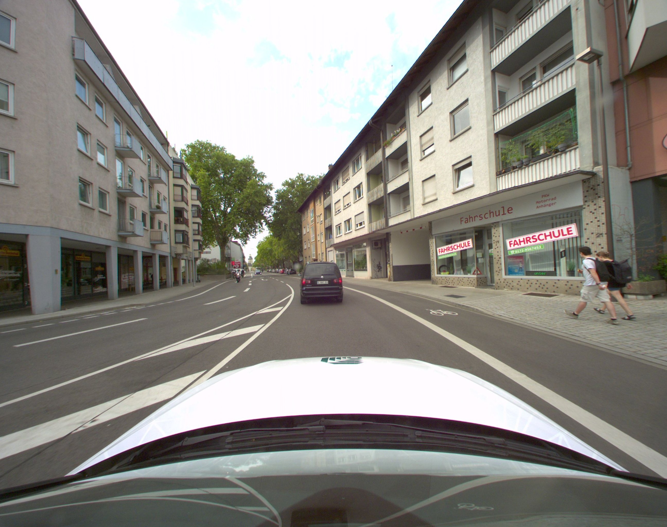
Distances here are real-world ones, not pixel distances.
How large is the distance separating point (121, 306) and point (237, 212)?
1466 inches

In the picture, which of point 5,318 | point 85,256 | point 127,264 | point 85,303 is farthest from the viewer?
point 127,264

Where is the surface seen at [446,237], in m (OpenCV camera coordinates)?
(6.19, -1.36, 14.31)

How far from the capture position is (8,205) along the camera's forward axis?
1003 cm

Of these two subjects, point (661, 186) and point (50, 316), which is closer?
point (661, 186)

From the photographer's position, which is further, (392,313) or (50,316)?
(50,316)

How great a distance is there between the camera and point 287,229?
55.7m

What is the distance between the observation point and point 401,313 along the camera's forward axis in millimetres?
7723

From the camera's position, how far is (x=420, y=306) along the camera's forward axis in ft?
29.5

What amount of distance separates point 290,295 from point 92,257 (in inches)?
857

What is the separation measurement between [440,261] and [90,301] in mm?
22651

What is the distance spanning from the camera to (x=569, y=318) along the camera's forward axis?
6.00 meters

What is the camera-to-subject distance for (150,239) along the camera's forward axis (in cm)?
2173

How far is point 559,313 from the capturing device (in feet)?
21.7

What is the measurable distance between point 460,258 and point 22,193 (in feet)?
67.1

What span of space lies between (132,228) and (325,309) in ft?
59.9

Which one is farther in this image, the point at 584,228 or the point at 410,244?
the point at 410,244

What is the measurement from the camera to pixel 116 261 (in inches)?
645

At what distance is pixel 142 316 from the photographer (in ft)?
30.5

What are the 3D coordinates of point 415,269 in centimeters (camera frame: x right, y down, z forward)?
(617, 55, 1983)

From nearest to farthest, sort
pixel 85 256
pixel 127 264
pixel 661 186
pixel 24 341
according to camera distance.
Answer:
pixel 24 341 < pixel 661 186 < pixel 85 256 < pixel 127 264

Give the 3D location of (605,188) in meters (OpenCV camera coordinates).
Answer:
(7.83, -2.13, 7.29)

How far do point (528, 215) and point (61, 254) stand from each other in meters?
20.4
